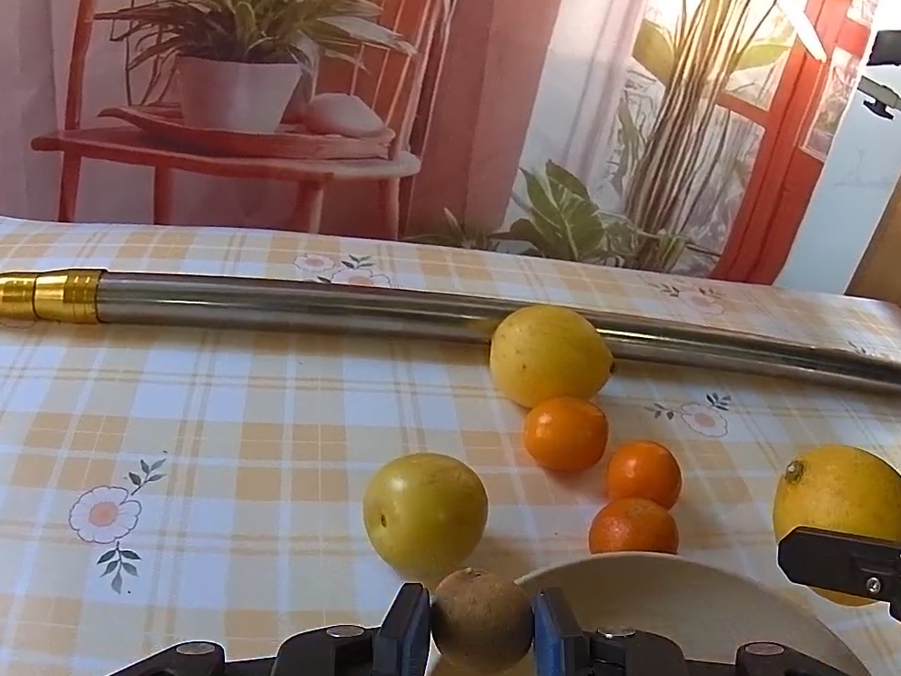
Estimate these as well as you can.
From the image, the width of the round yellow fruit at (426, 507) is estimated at 45 mm.
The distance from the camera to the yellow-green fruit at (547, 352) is 326 mm.
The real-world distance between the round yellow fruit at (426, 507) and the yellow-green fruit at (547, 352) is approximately 121 mm.
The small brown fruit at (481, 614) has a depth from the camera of 133 mm.
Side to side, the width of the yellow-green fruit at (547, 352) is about 60 mm.
